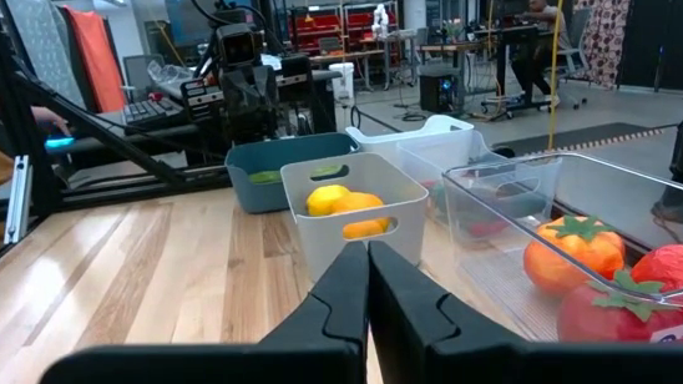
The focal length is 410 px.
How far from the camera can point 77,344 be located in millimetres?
363

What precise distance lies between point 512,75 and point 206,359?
513.8cm

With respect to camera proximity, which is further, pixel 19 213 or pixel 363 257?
pixel 19 213

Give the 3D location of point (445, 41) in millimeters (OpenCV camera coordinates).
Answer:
(1162, -1683, 4571)

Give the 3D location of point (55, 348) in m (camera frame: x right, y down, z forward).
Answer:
(-0.264, 0.144, 0.359)

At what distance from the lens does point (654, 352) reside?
3.6cm

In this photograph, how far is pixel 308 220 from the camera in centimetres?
38.9

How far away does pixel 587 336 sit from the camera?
26.7 centimetres

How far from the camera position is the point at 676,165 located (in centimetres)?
236.3

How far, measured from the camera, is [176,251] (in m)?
0.531

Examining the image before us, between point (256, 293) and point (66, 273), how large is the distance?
0.923ft

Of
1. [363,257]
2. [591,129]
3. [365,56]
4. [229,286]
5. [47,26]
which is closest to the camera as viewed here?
[363,257]

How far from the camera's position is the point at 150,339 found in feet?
1.185

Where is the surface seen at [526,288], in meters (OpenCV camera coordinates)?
(0.171, 0.090, 0.380)

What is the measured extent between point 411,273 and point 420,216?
1.106 feet

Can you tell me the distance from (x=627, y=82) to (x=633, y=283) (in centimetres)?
569.6

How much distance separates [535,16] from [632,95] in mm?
1847

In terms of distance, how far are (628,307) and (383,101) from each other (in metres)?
4.307

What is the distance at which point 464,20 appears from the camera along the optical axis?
4481 millimetres

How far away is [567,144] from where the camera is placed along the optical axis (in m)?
3.367

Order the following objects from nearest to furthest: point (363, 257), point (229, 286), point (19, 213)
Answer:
point (363, 257) < point (229, 286) < point (19, 213)

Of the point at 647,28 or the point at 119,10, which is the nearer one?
the point at 119,10

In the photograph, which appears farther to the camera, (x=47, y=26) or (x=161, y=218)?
(x=47, y=26)
